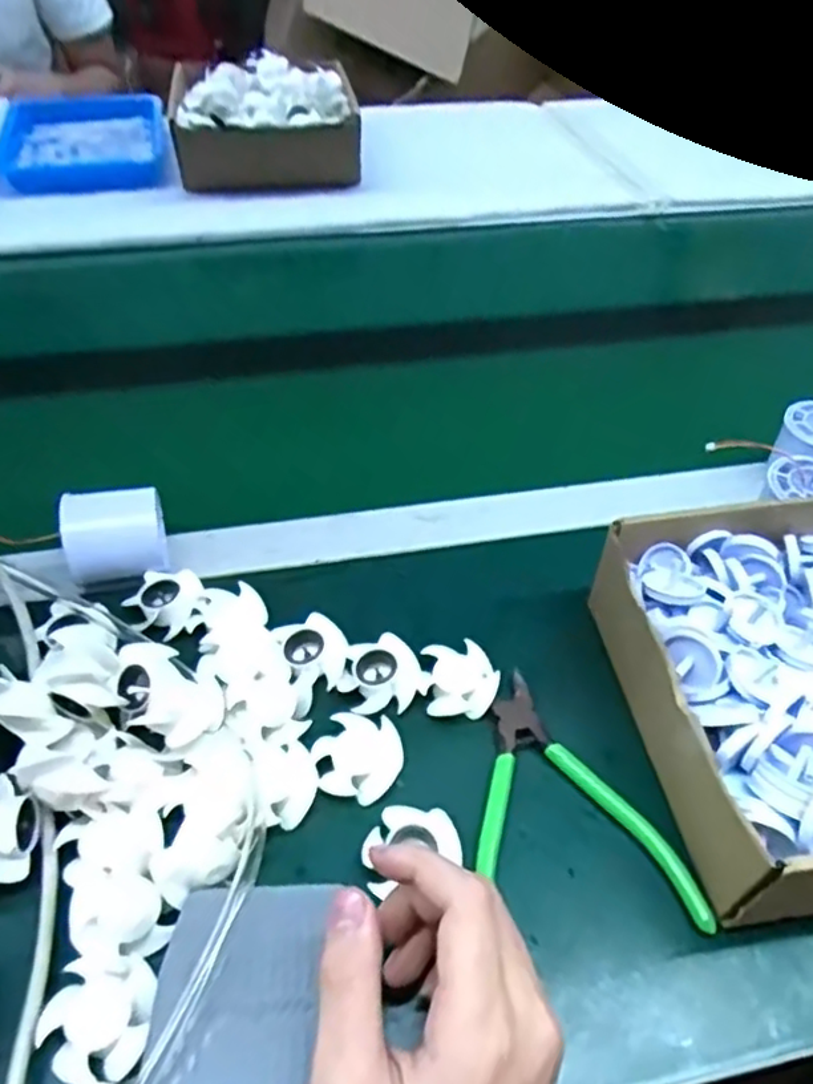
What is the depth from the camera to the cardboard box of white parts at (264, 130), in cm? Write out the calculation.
Edge pixels: (168, 120), (361, 120)
Actual size parallel to the image plane ≈ 21.8 cm
Size in the image = 361 − 168 = 193 px
Focal length ≈ 760 px
Distance from the camera = focal length × actual size / size in the image = 760 × 21.8 / 193 = 85.8 cm
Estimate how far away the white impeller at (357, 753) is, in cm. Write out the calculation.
Edge pixels: (361, 715), (362, 806)
Actual size parallel to the image plane ≈ 4.6 cm
Size in the image = √((362 − 361)² + (806 − 715)²) = 91 px
Distance from the camera = focal length × actual size / size in the image = 760 × 4.6 / 91 = 38.4 cm
